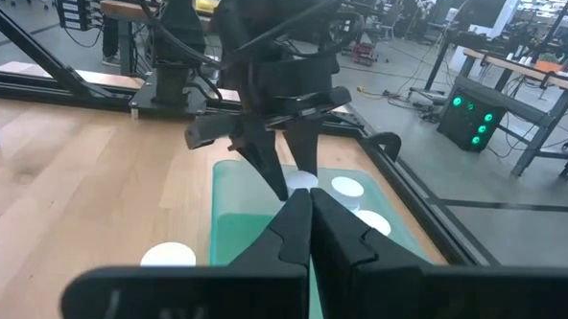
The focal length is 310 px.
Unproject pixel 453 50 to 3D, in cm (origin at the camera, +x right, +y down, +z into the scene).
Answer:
(204.9, -132.4, 377.4)

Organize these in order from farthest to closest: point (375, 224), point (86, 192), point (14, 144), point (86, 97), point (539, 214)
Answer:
point (539, 214) → point (86, 97) → point (14, 144) → point (86, 192) → point (375, 224)

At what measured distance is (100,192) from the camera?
347 millimetres

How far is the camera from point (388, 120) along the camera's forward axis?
11.070ft

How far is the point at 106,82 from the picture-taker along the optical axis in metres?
0.607

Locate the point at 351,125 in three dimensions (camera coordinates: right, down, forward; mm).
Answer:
(136, -70, 631)

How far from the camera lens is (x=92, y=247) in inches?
11.09

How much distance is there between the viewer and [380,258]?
0.203 ft

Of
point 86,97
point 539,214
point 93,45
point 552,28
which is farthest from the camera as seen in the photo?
point 552,28

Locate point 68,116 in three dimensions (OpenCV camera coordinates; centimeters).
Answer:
(-33.5, -6.7, 47.5)

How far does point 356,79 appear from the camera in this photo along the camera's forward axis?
4.285 meters

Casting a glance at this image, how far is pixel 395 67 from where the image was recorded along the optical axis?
460.2cm

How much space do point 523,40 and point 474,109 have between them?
1015mm

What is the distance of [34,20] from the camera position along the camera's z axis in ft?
10.678

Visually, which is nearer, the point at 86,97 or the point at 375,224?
the point at 375,224

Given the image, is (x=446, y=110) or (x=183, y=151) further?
(x=446, y=110)

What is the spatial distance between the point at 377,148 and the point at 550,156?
10.455ft

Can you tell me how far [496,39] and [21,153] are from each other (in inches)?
160.85

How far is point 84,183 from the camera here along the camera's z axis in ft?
1.160

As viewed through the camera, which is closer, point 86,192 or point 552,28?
point 86,192

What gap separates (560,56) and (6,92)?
4335mm

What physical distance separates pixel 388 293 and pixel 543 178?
3642 millimetres

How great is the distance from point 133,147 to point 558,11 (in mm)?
4277
